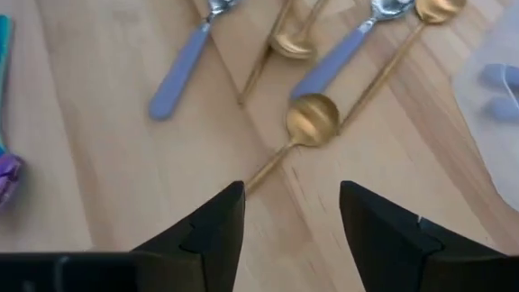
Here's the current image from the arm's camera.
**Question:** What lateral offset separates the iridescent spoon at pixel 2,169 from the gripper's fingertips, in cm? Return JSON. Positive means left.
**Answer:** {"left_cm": 19.6}

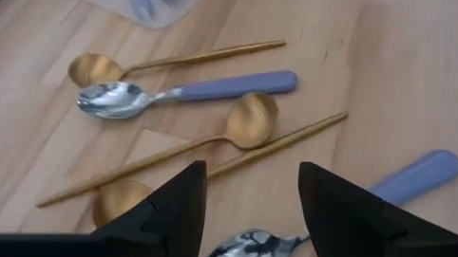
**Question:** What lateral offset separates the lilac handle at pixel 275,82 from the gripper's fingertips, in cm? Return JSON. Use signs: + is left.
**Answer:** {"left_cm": -2.4}

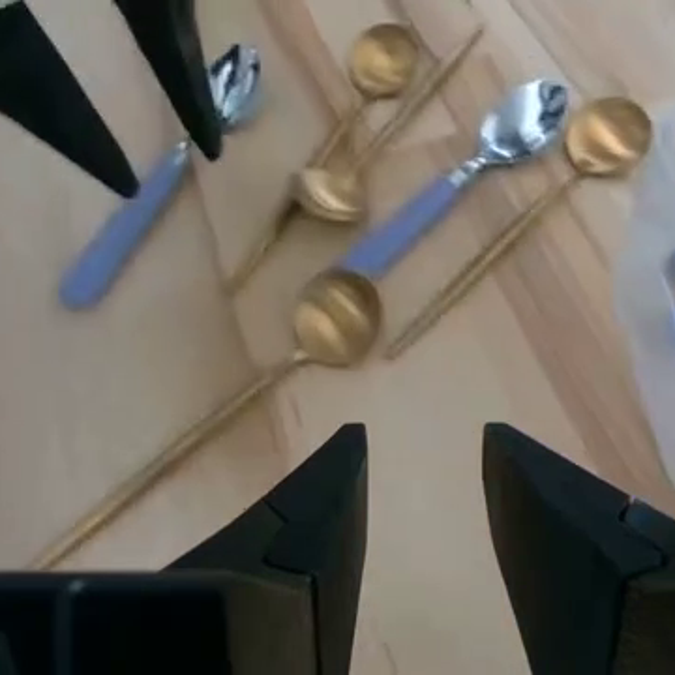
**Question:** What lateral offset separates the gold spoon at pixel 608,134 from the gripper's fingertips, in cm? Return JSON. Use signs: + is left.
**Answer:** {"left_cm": -10.0}

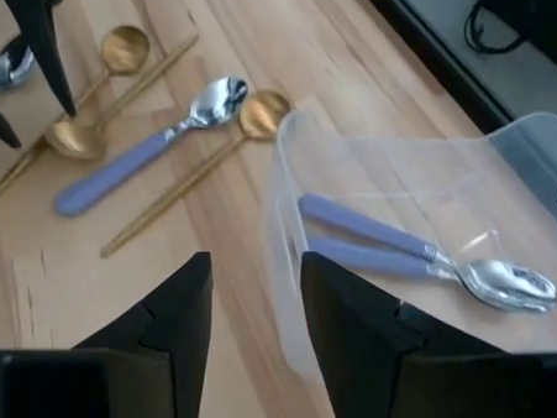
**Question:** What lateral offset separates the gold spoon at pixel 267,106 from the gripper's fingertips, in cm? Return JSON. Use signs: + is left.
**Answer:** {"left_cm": -2.1}

